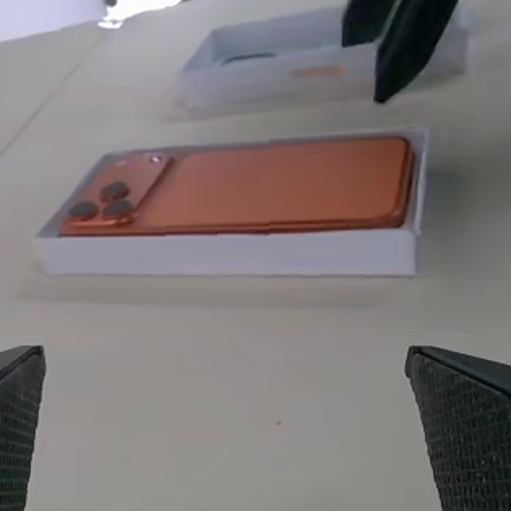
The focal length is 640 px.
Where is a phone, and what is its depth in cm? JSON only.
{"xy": [351, 182], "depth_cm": 27.2}
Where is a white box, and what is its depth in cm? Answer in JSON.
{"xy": [344, 252], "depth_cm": 25.0}
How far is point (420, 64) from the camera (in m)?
0.334
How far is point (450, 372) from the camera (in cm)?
9.0
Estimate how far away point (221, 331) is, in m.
0.249
